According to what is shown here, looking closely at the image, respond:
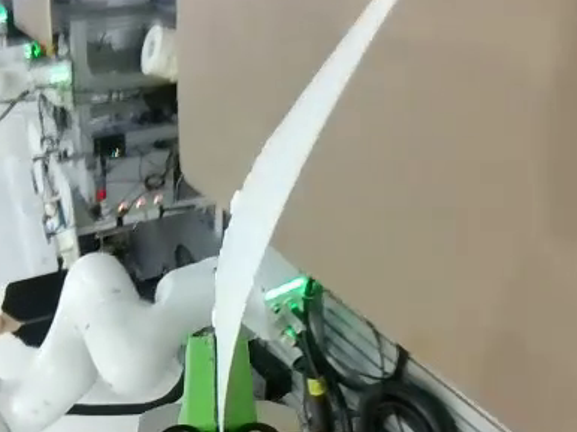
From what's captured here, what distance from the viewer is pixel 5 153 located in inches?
92.06

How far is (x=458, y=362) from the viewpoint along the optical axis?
49.7 centimetres

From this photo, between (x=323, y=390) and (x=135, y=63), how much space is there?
6.662ft

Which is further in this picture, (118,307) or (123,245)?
(123,245)

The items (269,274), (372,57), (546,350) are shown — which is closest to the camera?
(546,350)

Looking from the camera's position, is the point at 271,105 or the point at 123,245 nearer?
the point at 271,105

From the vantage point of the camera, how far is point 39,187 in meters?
2.42

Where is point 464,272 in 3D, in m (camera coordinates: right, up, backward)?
(0.160, -0.050, -0.474)

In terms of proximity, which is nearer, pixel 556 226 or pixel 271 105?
pixel 556 226

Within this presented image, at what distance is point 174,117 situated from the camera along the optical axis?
2.80 metres

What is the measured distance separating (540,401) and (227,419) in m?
0.40

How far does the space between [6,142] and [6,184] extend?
202 mm

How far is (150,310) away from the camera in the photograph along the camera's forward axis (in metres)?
0.82

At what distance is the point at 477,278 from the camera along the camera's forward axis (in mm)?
461

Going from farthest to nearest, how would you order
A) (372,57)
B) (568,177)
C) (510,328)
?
(372,57) → (510,328) → (568,177)

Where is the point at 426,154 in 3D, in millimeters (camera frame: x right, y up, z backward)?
(126, 56, -483)

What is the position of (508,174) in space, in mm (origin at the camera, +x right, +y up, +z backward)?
(177, 35, -412)

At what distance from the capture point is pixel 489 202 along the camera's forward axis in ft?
1.43

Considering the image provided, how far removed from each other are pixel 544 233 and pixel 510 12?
0.17m

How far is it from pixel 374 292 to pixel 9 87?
2187 millimetres

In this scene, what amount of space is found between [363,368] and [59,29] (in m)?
2.10

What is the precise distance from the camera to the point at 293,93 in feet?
2.08

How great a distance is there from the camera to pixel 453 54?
43.1cm
